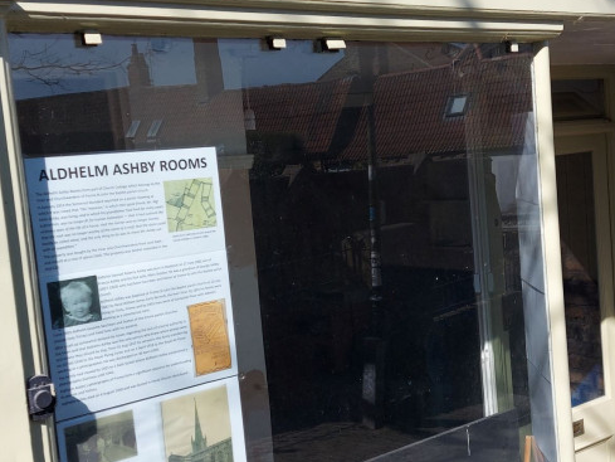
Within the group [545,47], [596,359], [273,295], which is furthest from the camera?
[596,359]

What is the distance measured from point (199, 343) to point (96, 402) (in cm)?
33

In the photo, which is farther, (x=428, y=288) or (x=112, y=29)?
(x=428, y=288)

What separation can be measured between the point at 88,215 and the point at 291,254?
0.73 meters

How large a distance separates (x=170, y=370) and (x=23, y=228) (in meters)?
0.59

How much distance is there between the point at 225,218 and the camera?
106 inches

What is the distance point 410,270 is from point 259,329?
719 millimetres

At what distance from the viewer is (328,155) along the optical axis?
3.04 meters

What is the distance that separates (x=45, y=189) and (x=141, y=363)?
1.70 ft

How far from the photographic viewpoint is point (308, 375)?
119 inches

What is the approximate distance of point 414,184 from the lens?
3327mm

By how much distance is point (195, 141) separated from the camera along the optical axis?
104 inches

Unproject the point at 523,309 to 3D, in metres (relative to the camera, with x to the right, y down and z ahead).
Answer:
(0.84, 0.30, 3.55)

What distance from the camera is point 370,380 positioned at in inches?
128

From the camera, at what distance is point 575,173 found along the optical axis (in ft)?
17.5

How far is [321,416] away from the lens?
3.11 meters

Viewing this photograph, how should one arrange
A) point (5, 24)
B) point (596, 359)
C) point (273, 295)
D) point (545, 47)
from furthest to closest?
1. point (596, 359)
2. point (545, 47)
3. point (273, 295)
4. point (5, 24)

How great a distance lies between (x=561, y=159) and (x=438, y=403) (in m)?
2.27

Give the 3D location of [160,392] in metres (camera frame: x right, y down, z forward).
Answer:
(-0.39, 0.44, 2.55)

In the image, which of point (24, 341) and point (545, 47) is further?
point (545, 47)

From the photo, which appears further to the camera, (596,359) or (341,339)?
(596,359)

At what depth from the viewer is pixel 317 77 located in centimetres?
294

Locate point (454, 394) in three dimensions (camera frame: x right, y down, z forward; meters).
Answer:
(0.57, 0.63, 3.54)
